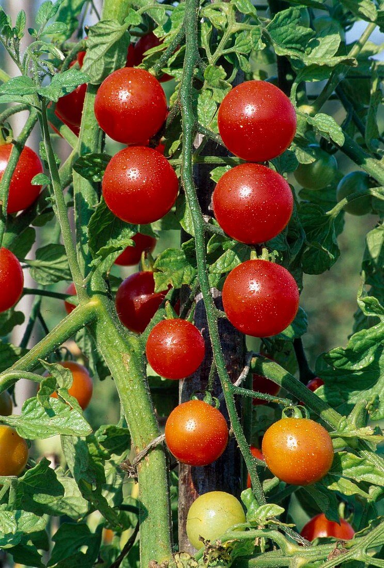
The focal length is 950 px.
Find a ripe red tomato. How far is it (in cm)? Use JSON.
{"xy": [256, 121], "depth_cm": 36.7}
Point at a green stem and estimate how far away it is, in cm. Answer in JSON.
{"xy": [62, 208], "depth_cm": 40.6}
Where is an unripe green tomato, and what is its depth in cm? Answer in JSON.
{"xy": [213, 516], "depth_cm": 38.1}
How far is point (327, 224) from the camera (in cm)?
47.6
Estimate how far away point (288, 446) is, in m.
0.37
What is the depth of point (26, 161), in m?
0.48
